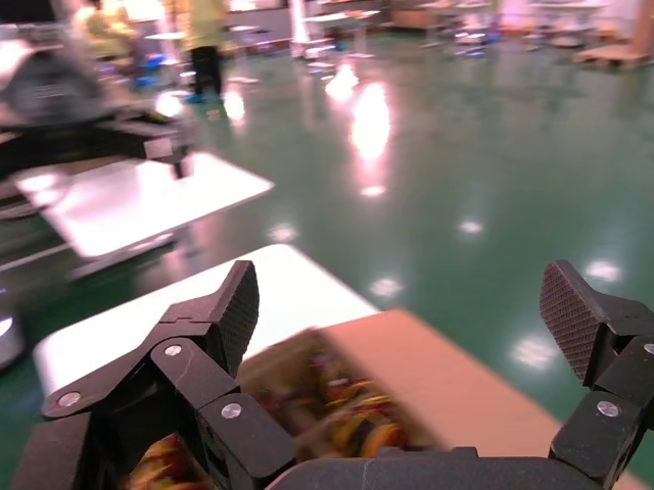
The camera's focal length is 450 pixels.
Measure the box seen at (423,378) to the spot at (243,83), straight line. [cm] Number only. 564.2
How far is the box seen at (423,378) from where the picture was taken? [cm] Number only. 46.1
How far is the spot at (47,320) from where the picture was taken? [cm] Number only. 193.6
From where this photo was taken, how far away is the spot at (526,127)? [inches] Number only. 151.1
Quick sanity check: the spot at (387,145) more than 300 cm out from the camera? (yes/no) Yes.
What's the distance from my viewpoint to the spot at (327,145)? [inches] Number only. 142.3
